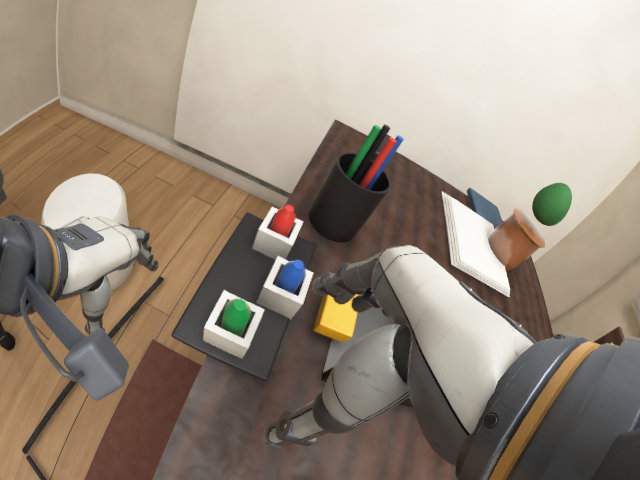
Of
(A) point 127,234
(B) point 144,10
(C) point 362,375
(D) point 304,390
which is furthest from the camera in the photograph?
(B) point 144,10

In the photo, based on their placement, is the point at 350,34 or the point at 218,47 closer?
the point at 350,34

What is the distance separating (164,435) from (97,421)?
0.833 ft

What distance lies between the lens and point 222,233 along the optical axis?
1356 millimetres

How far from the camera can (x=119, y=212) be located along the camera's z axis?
0.803 m

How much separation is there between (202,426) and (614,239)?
2.141 m

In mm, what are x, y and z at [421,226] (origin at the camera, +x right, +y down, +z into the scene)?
(243, -32, 663)

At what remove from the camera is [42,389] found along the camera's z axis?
592 millimetres

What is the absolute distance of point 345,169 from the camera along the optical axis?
503 mm

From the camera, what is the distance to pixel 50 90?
1.331m

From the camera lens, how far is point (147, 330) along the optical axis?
0.935 meters

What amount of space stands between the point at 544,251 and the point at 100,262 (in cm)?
178.5

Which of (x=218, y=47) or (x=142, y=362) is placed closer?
(x=142, y=362)

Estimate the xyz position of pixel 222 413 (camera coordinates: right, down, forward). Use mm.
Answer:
(-112, 200, 278)

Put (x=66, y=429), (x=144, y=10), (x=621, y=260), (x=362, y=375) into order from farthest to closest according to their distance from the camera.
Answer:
1. (x=621, y=260)
2. (x=144, y=10)
3. (x=66, y=429)
4. (x=362, y=375)

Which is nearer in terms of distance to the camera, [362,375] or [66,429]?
[362,375]

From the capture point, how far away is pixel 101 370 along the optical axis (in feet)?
0.303

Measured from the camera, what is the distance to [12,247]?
95 millimetres

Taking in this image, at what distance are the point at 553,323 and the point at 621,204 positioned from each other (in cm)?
113.6

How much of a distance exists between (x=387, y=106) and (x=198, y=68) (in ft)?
2.809

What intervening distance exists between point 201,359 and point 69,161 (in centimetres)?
138.2

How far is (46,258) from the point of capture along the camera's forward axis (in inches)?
4.73

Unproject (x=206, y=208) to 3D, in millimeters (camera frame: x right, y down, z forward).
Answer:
(-586, -163, 1408)
